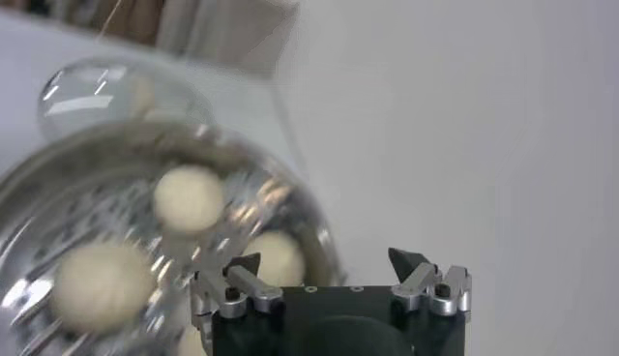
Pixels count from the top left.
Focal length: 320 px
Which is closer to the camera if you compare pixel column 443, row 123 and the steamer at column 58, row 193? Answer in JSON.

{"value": "steamer at column 58, row 193"}

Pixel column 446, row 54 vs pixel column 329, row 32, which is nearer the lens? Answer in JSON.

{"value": "pixel column 446, row 54"}

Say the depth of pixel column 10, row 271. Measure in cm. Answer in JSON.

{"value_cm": 25.6}

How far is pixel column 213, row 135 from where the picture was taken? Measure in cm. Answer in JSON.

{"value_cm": 36.8}

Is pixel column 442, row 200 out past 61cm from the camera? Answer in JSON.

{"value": false}

